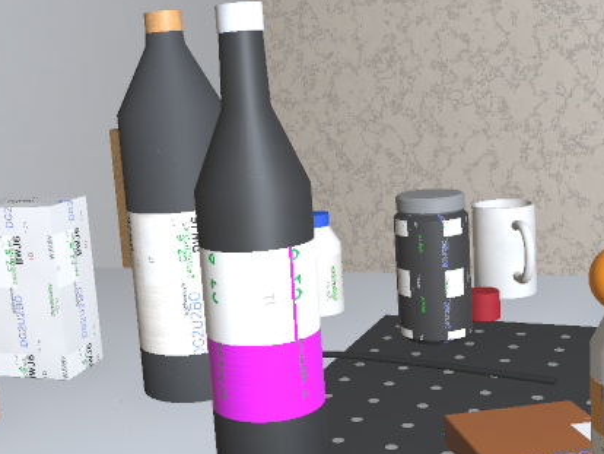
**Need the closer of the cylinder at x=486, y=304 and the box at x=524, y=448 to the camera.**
box

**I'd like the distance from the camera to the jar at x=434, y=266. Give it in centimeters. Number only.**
80.8

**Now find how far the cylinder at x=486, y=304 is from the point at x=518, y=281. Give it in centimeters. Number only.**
8.3

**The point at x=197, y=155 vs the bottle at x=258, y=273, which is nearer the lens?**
bottle at x=258, y=273

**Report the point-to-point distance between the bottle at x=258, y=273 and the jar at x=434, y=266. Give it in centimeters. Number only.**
29.5

